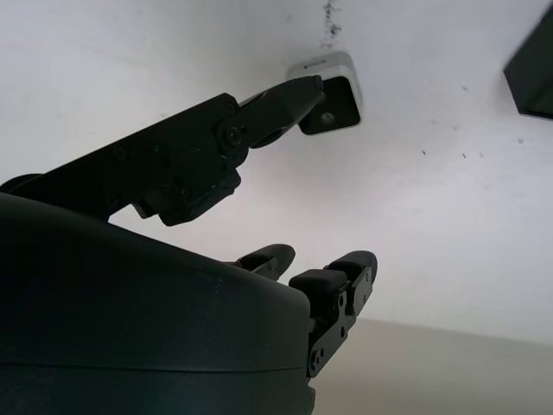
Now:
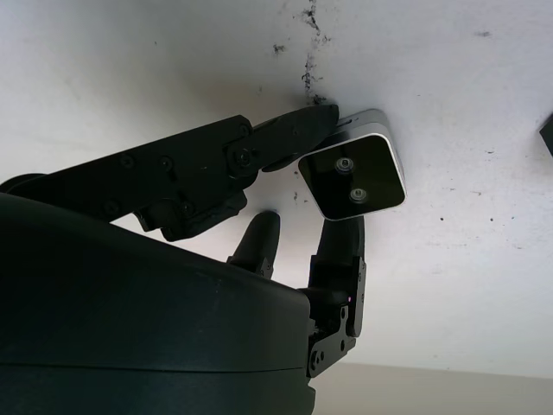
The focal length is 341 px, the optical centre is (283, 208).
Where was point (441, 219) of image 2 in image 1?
[423, 152]
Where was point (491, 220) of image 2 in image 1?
[465, 156]
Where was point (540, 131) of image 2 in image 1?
[504, 71]
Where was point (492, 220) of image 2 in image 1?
[466, 155]
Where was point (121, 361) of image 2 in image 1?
on the gripper
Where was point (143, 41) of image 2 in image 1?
out of view
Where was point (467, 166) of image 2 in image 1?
[445, 101]
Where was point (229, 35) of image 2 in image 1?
out of view
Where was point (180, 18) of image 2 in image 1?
out of view
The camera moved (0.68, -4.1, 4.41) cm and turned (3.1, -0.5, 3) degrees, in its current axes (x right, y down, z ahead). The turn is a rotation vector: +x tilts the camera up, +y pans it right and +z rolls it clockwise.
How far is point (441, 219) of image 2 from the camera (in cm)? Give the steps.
In image 1: (423, 152)
Lens distortion: small
Without the rotation = (423, 152) rotated by (-3.1, 0.5, -3) degrees = (423, 163)
Parallax in y = 163 - 219 = -56 px
Pixels from centre = 163 - 208 = -45 px
Depth = (focal length × move down - pixels from centre × move ahead) / parallax = (341 × (-4.1) - (-45) × 4.41) / (-56) = (-1398.1 - (-198.45)) / (-56) = -1199.65 / (-56) = 21.4 cm
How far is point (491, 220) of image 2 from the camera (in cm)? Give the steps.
In image 1: (465, 156)
Lens distortion: small
Without the rotation = (465, 156) rotated by (-3.1, 0.5, -3) degrees = (465, 165)
Parallax in y = 165 - 220 = -55 px
Pixels from centre = 165 - 208 = -43 px
Depth = (focal length × move down - pixels from centre × move ahead) / parallax = (341 × (-4.1) - (-43) × 4.41) / (-55) = (-1398.1 - (-189.63)) / (-55) = -1208.47 / (-55) = 22.0 cm
